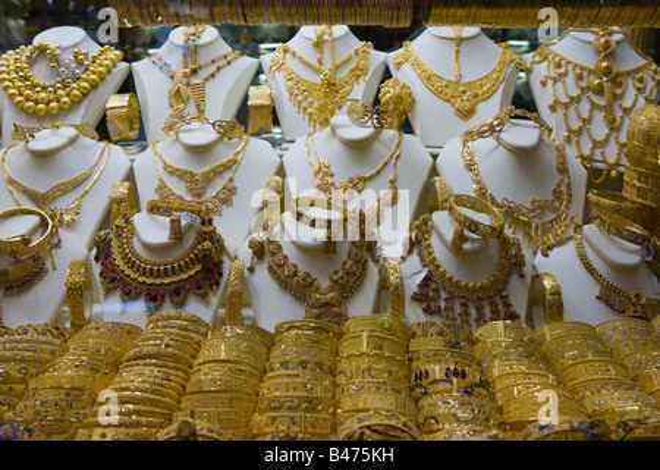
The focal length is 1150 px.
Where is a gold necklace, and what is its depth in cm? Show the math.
Position in the image: (536, 206)
Endpoints: (486, 122), (558, 241)
Size in pixels = sqrt((558 - 486)^2 + (241 - 122)^2) = 139 px
Real size ≈ 19.4 cm
Distance from the camera = focal length * real size / size in pixels = 1150 * 19.4 / 139 = 160.5 cm
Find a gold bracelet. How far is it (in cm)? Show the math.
Position in the image: (122, 116)
Endpoints: (122, 94), (123, 140)
Size in pixels = sqrt((123 - 122)^2 + (140 - 94)^2) = 46 px
Real size ≈ 6.8 cm
Distance from the camera = focal length * real size / size in pixels = 1150 * 6.8 / 46 = 170.0 cm
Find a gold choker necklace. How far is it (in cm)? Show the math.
Position in the image: (458, 87)
Endpoints: (393, 65), (524, 68)
Size in pixels = sqrt((524 - 393)^2 + (68 - 65)^2) = 131 px
Real size ≈ 20.0 cm
Distance from the camera = focal length * real size / size in pixels = 1150 * 20.0 / 131 = 175.6 cm
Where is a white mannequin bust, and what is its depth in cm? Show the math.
Position in the image: (365, 159)
Endpoints: (298, 138), (421, 200)
Size in pixels = sqrt((421 - 298)^2 + (200 - 138)^2) = 138 px
Real size ≈ 19.6 cm
Distance from the camera = focal length * real size / size in pixels = 1150 * 19.6 / 138 = 163.3 cm
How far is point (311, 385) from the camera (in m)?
1.179
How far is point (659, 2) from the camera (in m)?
1.138
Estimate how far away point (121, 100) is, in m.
1.722
